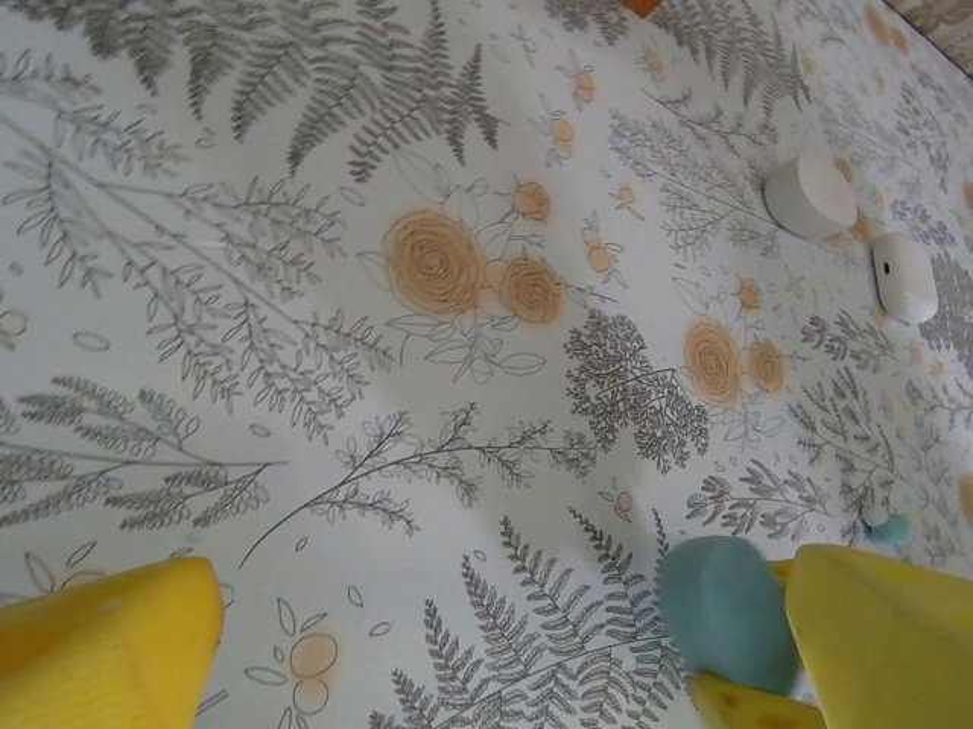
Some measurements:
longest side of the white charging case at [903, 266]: 60mm
